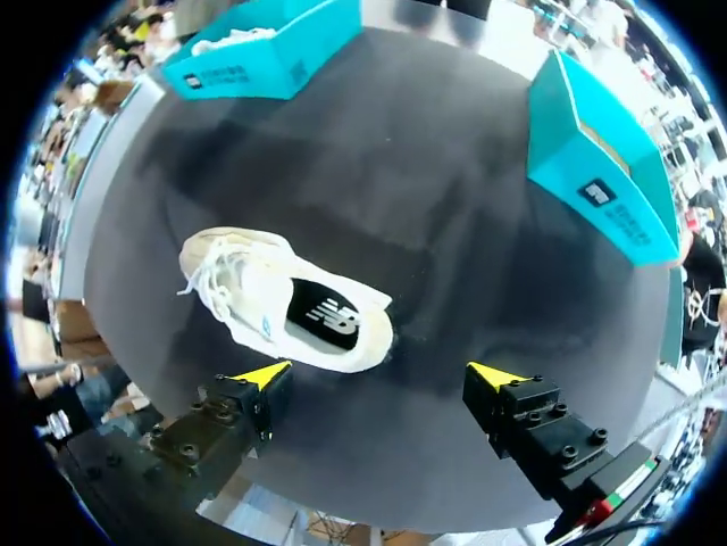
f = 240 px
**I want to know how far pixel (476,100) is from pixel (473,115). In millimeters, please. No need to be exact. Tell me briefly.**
~48 mm

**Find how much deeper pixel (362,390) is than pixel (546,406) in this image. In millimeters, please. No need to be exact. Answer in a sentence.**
Pixel (362,390) sits 216 mm further back.

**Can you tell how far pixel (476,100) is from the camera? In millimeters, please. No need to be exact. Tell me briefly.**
Roughly 313 mm.

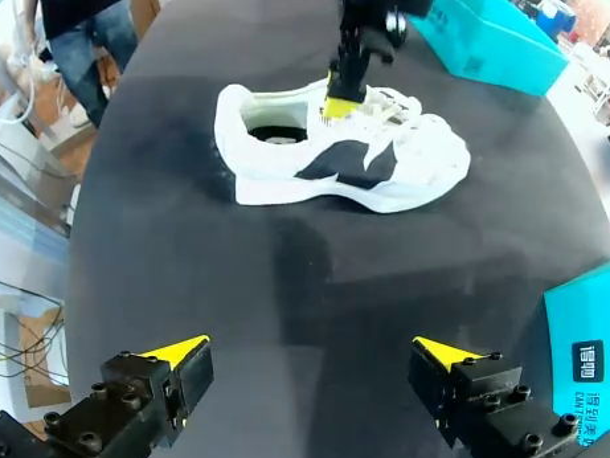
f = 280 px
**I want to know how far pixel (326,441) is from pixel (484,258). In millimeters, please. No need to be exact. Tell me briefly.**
~278 mm

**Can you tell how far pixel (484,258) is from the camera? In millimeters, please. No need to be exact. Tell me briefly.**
Roughly 291 mm.

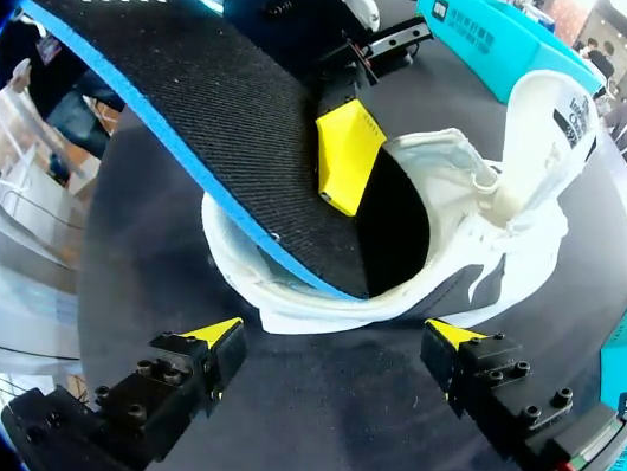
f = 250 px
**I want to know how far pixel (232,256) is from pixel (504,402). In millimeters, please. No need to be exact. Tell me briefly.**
~105 mm

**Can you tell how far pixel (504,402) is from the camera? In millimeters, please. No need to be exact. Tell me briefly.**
Roughly 40 mm.

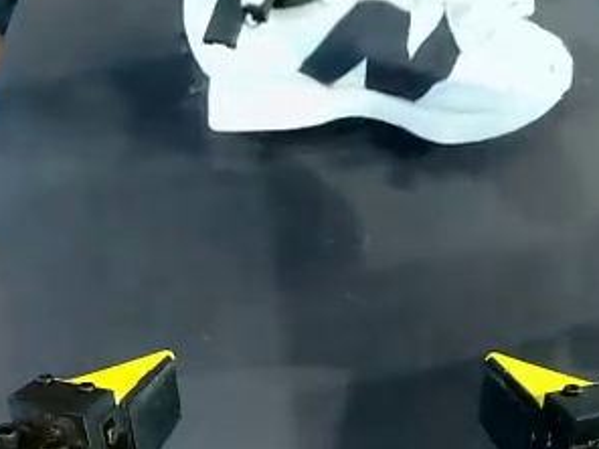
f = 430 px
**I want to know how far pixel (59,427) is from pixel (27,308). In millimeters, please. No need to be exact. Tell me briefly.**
~281 mm

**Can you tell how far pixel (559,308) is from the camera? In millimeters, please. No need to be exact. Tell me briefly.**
Roughly 267 mm.

